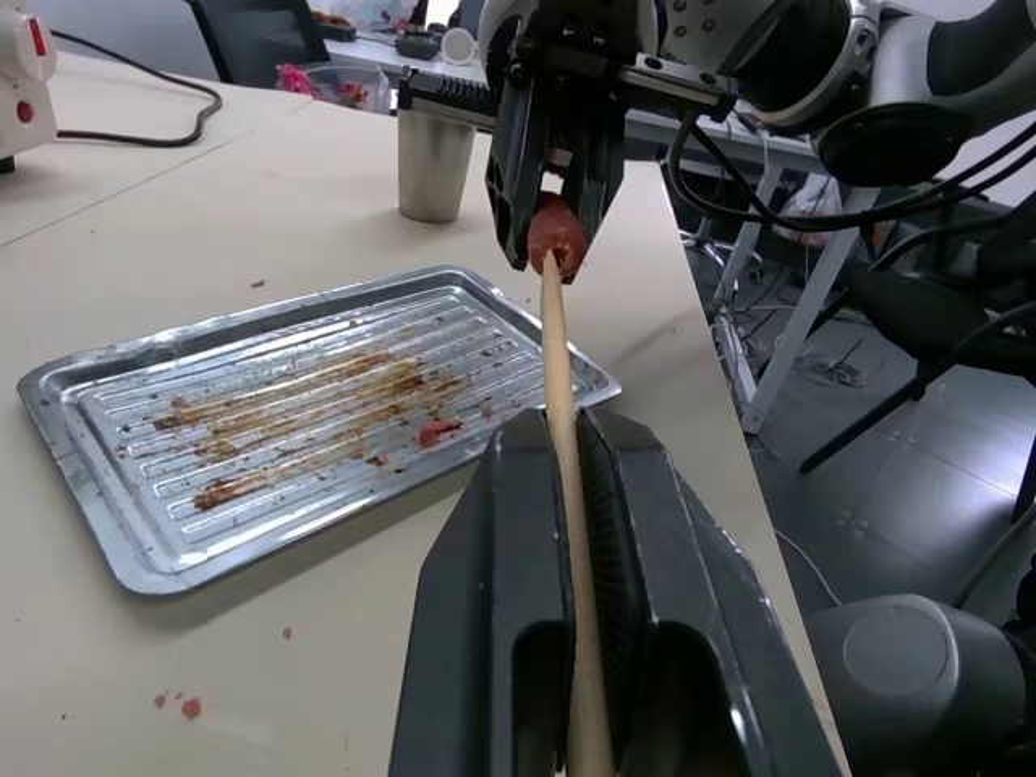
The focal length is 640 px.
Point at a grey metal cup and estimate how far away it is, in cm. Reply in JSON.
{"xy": [433, 144], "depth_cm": 44.8}
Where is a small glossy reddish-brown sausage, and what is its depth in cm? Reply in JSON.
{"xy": [556, 230], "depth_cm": 17.6}
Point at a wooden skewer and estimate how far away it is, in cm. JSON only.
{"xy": [588, 713], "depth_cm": 6.6}
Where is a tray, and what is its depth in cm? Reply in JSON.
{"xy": [214, 441], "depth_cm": 25.2}
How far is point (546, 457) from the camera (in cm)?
7.7
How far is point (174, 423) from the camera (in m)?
0.255
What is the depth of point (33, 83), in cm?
40.1
